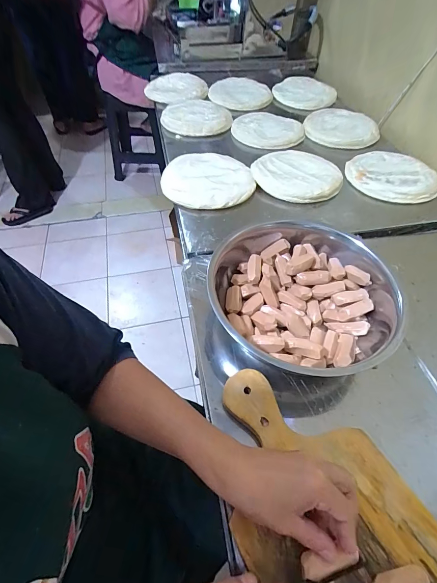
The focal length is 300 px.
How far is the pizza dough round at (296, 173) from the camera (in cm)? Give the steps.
Opposite edges: (250, 169), (343, 183)
Physical size ≈ 21.0 cm
Size in the image = sqrt((343 - 250)^2 + (183 - 169)^2) = 94 px
Distance = focal length * physical size / size in the image = 300 * 21.0 / 94 = 67.0 cm
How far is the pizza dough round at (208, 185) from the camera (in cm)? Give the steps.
Opposite edges: (160, 182), (255, 182)
Physical size ≈ 20.8 cm
Size in the image = 255 - 160 = 95 px
Distance = focal length * physical size / size in the image = 300 * 20.8 / 95 = 65.7 cm
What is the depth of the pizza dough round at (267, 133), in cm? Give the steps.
Opposite edges: (231, 124), (304, 138)
Physical size ≈ 20.5 cm
Size in the image = sqrt((304 - 231)^2 + (138 - 124)^2) = 74 px
Distance = focal length * physical size / size in the image = 300 * 20.5 / 74 = 83.1 cm
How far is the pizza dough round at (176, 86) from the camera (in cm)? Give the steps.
Opposite edges: (144, 92), (206, 82)
Physical size ≈ 20.6 cm
Size in the image = sqrt((206 - 144)^2 + (92 - 82)^2) = 63 px
Distance = focal length * physical size / size in the image = 300 * 20.6 / 63 = 98.1 cm
